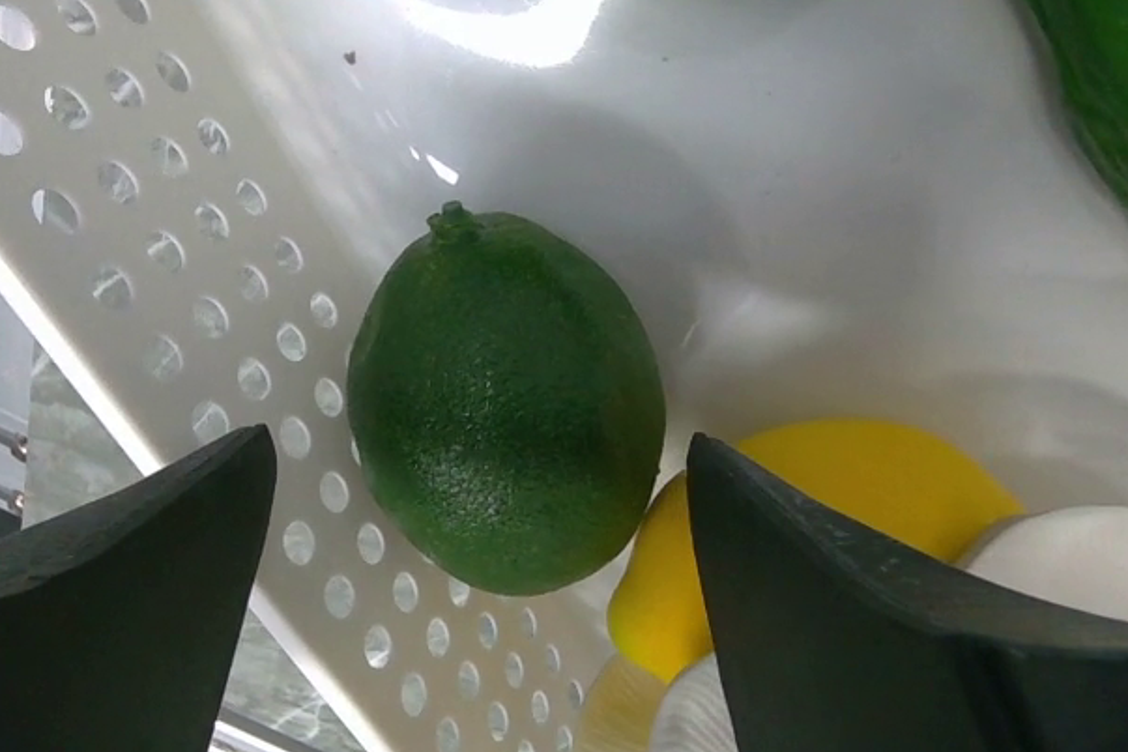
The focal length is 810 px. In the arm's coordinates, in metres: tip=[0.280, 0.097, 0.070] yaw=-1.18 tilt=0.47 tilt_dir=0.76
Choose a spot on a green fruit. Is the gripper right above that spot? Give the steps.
Green fruit: pixel (506, 388)
Where the gripper would land: (479, 449)
Offset right in the picture ~ 0.005 m
Offset up in the picture ~ 0.014 m
Picture right, in the arm's axes = (cos(yaw), sin(yaw)) = (cos(-1.18), sin(-1.18)) = (0.381, -0.925)
Picture up, in the arm's axes = (-sin(yaw), cos(yaw)) = (0.925, 0.381)
Move = offset right * picture right + offset up * picture up = 0.005 * (0.381, -0.925) + 0.014 * (0.925, 0.381) = (0.015, 0.001) m
New position = tip + move = (0.280, 0.097) + (0.015, 0.001) = (0.295, 0.098) m
Length of the move = sqrt(0.015**2 + 0.001**2) = 0.015 m
Lined up (within 0.02 m)? 0.015 < 0.02, so yes
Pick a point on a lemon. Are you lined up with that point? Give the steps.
Lemon: pixel (885, 472)
Where the gripper would land: (479, 449)
Offset right in the picture ~ 0.077 m
Offset up in the picture ~ -0.009 m
Picture right, in the arm's axes = (cos(yaw), sin(yaw)) = (cos(-1.18), sin(-1.18)) = (0.381, -0.925)
Picture up, in the arm's axes = (-sin(yaw), cos(yaw)) = (0.925, 0.381)
Move = offset right * picture right + offset up * picture up = 0.077 * (0.381, -0.925) + (-0.009) * (0.925, 0.381) = (0.021, -0.075) m
New position = tip + move = (0.280, 0.097) + (0.021, -0.075) = (0.301, 0.022) m
Length of the move = sqrt(0.021**2 + (-0.075)**2) = 0.078 m
Lined up (within 0.02 m)? 0.078 >= 0.02, so no
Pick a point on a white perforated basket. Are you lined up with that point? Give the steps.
White perforated basket: pixel (186, 96)
Where the gripper would land: (479, 449)
Offset right in the picture ~ -0.072 m
Offset up in the picture ~ 0.057 m
Picture right, in the arm's axes = (cos(yaw), sin(yaw)) = (cos(-1.18), sin(-1.18)) = (0.381, -0.925)
Picture up, in the arm's axes = (-sin(yaw), cos(yaw)) = (0.925, 0.381)
Move = offset right * picture right + offset up * picture up = -0.072 * (0.381, -0.925) + 0.057 * (0.925, 0.381) = (0.025, 0.088) m
New position = tip + move = (0.280, 0.097) + (0.025, 0.088) = (0.305, 0.185) m
Length of the move = sqrt(0.025**2 + 0.088**2) = 0.091 m
Lined up (within 0.02 m)? 0.091 >= 0.02, so no
